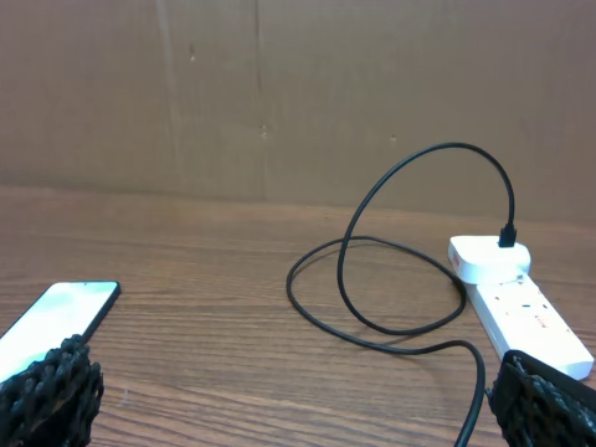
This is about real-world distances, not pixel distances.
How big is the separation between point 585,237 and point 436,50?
0.318 m

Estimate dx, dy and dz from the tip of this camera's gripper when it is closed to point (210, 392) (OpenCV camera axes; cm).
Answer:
(-6.9, 9.6, 21.6)

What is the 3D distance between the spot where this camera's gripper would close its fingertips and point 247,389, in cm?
24.3

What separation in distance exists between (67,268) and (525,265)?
501mm

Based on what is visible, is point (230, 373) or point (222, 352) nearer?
point (230, 373)

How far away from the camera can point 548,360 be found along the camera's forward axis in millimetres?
305

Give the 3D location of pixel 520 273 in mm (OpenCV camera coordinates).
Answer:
(218, 49, 389)

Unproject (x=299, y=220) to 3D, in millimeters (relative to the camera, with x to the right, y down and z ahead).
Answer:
(3, -5, 584)

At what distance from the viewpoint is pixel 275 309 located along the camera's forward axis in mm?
401

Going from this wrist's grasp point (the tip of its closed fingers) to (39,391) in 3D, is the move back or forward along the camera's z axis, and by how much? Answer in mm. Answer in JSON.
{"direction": "back", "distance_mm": 23}

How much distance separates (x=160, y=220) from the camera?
23.22 inches

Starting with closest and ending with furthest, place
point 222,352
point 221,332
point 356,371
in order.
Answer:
point 356,371
point 222,352
point 221,332

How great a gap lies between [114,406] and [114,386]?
20 mm

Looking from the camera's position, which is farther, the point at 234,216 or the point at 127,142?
the point at 127,142

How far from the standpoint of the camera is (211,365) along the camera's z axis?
0.336m

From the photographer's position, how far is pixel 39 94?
65.5 cm

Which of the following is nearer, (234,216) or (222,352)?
(222,352)

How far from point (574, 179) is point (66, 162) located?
0.801m

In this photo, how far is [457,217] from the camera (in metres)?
0.587

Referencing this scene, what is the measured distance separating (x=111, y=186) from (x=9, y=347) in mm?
398

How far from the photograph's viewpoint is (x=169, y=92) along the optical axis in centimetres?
60.9

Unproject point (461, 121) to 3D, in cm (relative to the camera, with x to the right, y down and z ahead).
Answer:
(22.4, -14.0, 54.6)

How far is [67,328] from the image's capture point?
36.9cm

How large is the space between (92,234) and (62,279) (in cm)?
11.4

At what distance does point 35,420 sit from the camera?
0.072 metres

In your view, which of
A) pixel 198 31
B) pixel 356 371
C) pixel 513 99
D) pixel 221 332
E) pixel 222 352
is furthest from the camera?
pixel 198 31

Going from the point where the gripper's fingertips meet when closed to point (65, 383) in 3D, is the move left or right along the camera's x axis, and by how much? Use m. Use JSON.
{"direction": "left", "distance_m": 0.047}
